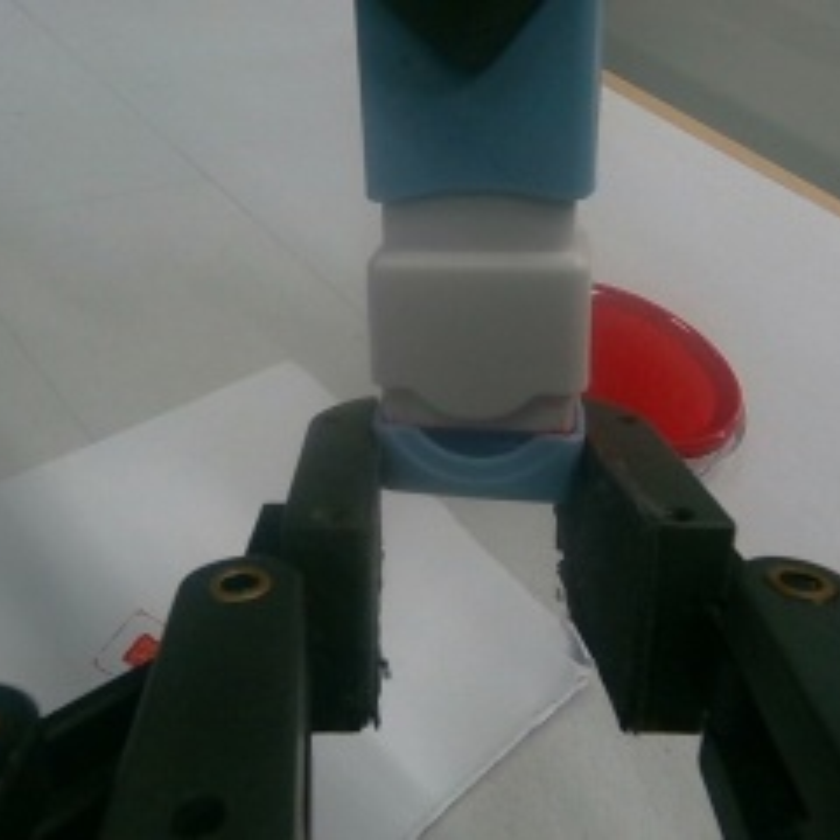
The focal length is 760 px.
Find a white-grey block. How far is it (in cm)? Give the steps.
Position in the image: (477, 316)
Edge pixels: (479, 201), (479, 425)
Size in pixels = 425 - 201 = 224 px
Physical size: about 2.5 cm
Depth = focal length * physical size / size in pixels = 760 * 2.5 / 224 = 8.5 cm
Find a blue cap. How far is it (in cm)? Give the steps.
Position in the image: (477, 460)
Edge pixels: (381, 452), (577, 459)
Size in pixels = sqrt((577 - 381)^2 + (459 - 452)^2) = 196 px
Physical size: about 2.3 cm
Depth = focal length * physical size / size in pixels = 760 * 2.3 / 196 = 8.9 cm
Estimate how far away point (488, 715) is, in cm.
14.5
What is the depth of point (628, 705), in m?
0.08
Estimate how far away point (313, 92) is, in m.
0.34
